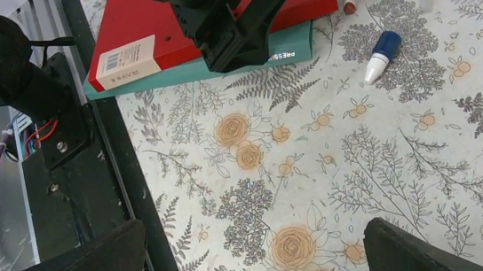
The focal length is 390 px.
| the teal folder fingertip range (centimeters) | 30.3 |
